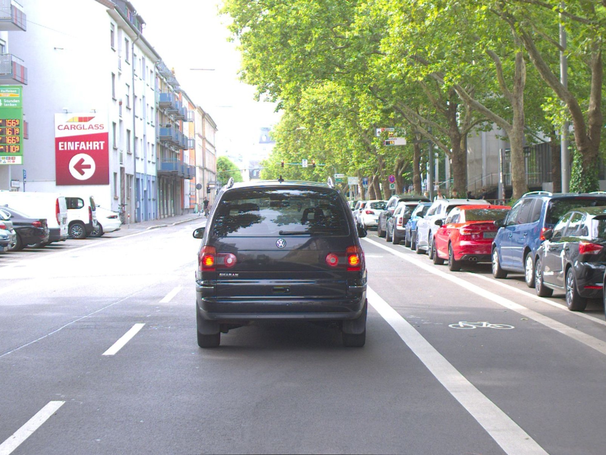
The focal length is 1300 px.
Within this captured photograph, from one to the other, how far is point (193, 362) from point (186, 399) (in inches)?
88.2

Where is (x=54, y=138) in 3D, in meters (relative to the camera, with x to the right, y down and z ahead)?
(-14.06, -4.98, 73.24)

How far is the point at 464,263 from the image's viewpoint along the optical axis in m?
27.7

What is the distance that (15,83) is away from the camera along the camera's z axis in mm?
69079

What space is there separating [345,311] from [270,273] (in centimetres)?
80

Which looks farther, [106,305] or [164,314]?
[106,305]

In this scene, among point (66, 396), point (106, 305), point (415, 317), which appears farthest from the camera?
point (106, 305)

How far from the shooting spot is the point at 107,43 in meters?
73.1

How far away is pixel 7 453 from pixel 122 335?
6.78m

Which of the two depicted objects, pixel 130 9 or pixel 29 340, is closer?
pixel 29 340

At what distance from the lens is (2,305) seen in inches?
757

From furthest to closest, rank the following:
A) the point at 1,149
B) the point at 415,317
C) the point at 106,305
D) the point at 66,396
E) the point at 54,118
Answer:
the point at 54,118
the point at 1,149
the point at 106,305
the point at 415,317
the point at 66,396

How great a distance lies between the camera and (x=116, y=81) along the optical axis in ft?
240

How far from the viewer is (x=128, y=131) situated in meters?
76.5

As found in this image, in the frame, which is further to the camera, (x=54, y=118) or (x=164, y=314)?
(x=54, y=118)

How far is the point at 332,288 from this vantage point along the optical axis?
12346mm

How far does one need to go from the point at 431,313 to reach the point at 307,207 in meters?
5.59

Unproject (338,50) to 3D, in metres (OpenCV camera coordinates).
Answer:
(1.52, -7.60, 56.30)

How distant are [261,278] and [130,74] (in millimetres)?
68986

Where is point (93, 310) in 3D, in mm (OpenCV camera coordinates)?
(-2875, 1135, 17814)

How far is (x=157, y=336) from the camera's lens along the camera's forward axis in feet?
48.7

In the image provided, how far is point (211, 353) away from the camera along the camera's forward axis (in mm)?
12992

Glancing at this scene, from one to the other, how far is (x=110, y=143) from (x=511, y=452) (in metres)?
66.4
